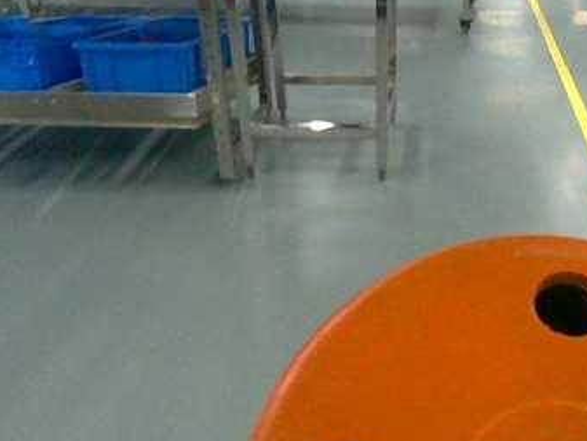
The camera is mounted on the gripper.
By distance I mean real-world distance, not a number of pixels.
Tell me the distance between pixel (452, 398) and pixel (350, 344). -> My estimate is 0.013 metres.
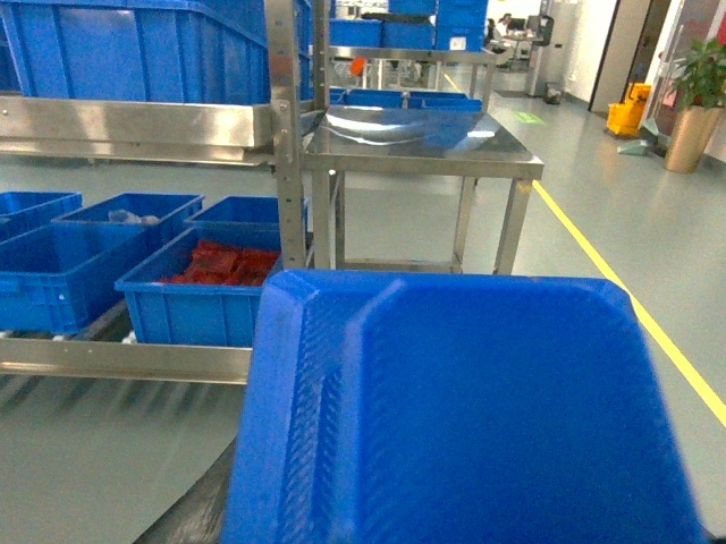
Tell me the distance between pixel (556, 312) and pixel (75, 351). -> My estimate is 1.272 metres.
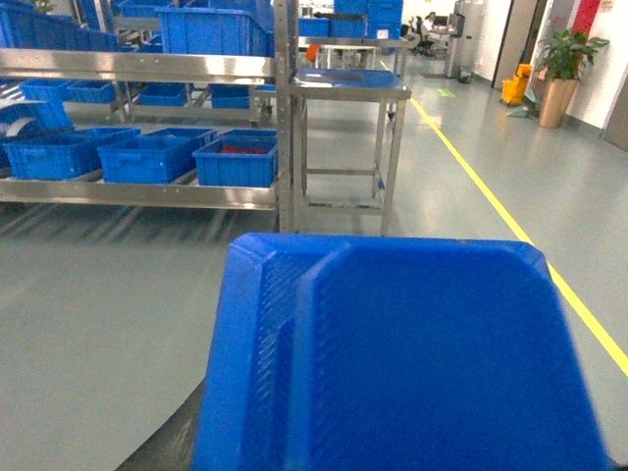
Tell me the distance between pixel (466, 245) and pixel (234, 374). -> My estimate is 0.047 metres.
